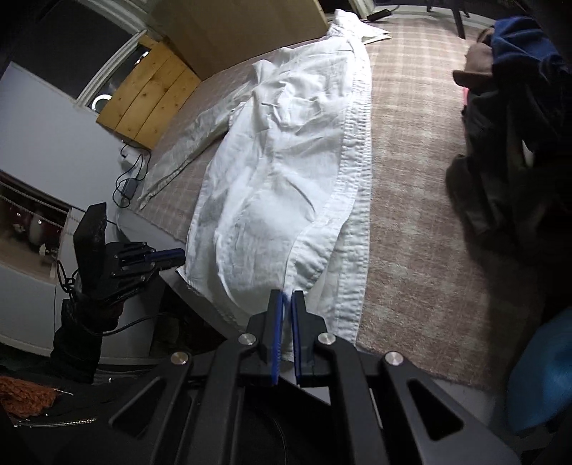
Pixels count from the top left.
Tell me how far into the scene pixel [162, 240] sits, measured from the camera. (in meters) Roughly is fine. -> 0.39 meters
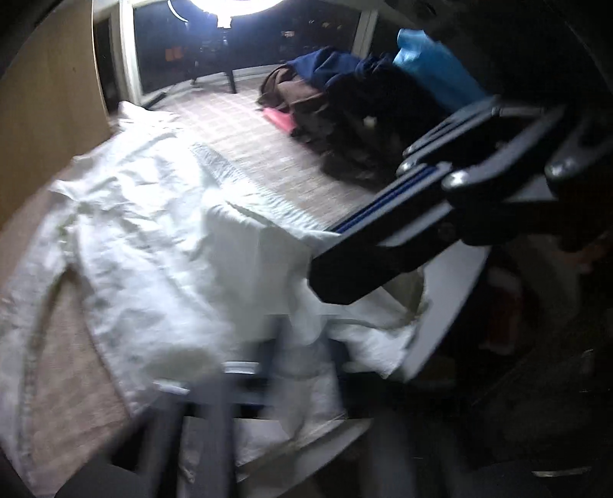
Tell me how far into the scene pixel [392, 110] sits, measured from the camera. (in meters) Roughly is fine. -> 0.25 meters
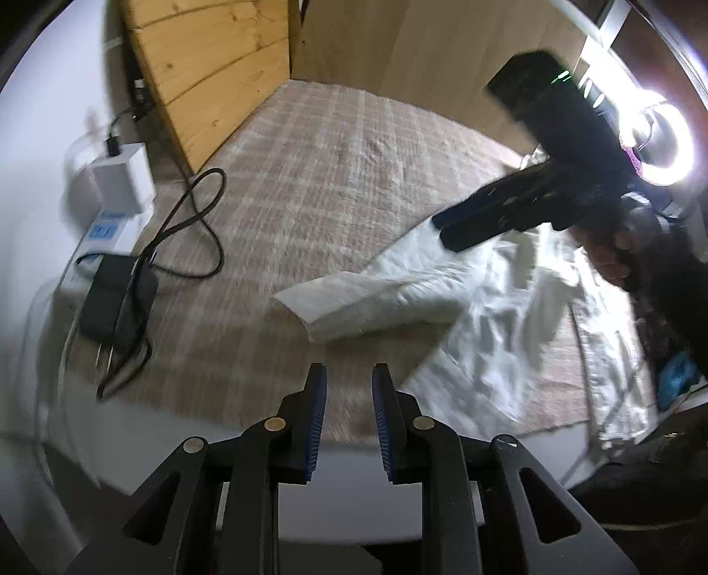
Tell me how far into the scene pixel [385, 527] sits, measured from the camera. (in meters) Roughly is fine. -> 0.14 meters
